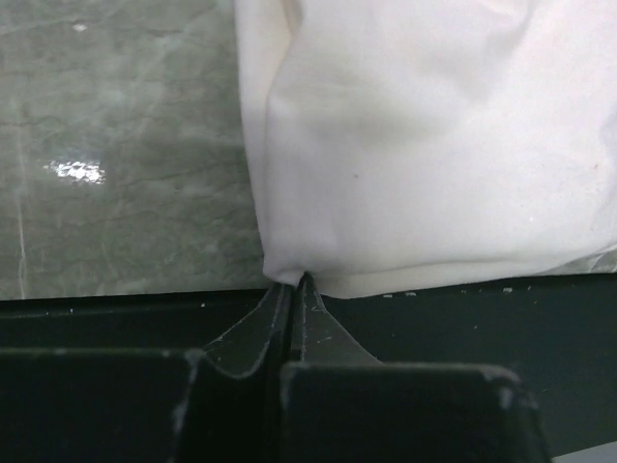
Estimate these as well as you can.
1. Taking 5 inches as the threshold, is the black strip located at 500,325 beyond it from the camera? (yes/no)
yes
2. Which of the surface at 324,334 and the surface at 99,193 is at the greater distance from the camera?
surface at 99,193
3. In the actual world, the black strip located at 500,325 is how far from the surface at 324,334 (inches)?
5.3
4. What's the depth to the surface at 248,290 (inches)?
5.8
